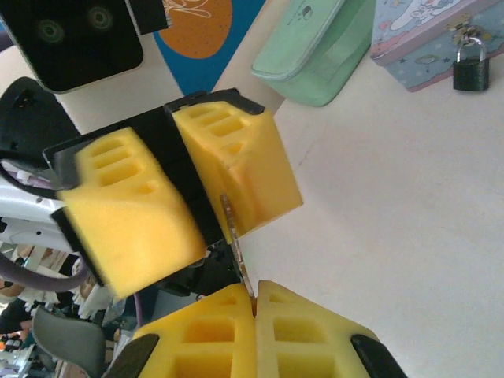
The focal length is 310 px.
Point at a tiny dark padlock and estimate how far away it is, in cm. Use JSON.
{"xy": [471, 78], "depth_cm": 30.2}
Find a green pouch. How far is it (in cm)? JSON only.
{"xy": [319, 42], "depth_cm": 46.7}
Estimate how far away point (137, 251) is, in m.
0.071
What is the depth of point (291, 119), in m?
0.613
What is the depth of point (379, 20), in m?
0.369
